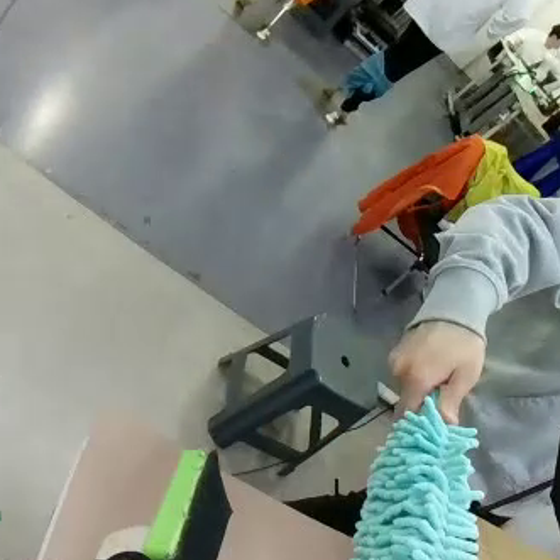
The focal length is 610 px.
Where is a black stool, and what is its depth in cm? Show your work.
Pixel: (330, 378)
Opposite edges: (216, 445), (360, 337)
Apparent span = sqrt((360 - 216)**2 + (445 - 337)**2) = 180 px
Actual span ~ 55.0 cm
Depth = focal length * actual span / apparent span = 610 * 55.0 / 180 = 186.4 cm
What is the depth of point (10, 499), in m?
1.229
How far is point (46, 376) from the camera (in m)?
1.484
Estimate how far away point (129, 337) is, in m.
1.759
